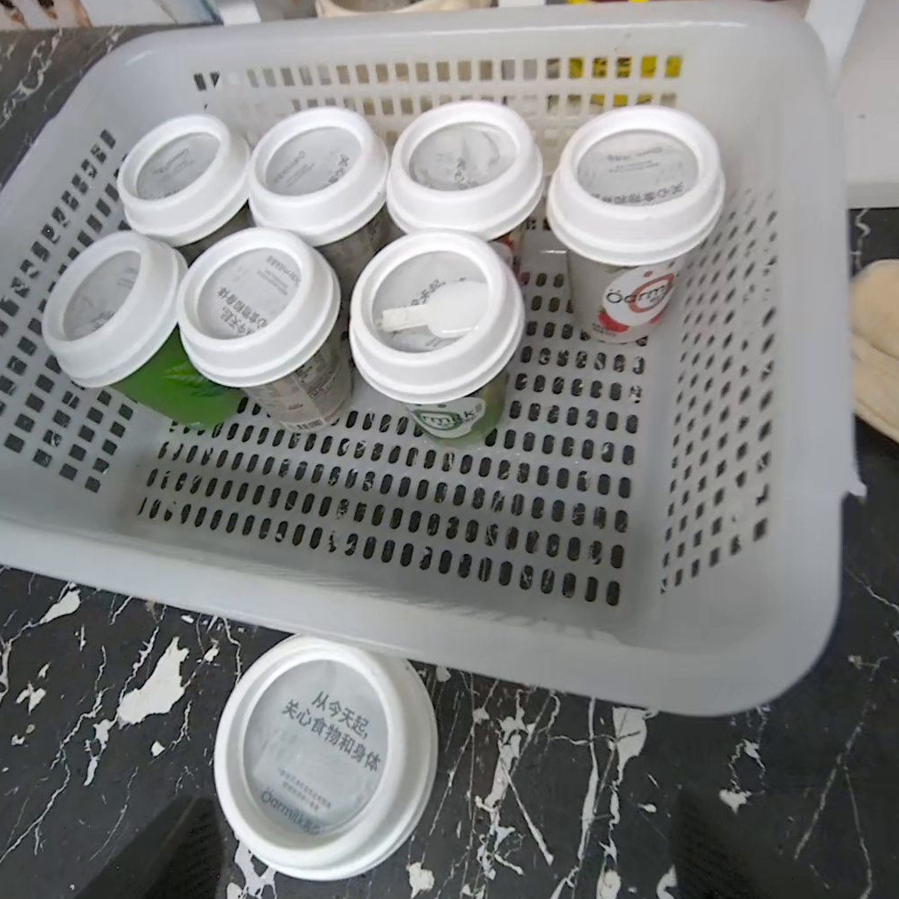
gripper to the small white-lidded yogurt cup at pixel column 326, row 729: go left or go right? left
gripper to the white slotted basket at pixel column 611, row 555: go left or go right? right
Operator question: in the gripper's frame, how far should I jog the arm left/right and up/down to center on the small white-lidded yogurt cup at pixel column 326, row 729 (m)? left by 0.041; down by 0.069
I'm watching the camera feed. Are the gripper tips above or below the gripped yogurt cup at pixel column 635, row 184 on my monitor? below
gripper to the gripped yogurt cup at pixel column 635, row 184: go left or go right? right
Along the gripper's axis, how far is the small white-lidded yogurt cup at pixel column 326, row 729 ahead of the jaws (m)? 0.080
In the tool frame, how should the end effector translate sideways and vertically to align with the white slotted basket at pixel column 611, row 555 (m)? right by 0.073; down by 0.061
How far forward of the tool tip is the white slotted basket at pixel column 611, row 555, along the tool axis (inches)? 6.6
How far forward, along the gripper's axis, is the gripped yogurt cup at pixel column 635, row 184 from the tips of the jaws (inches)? 8.6
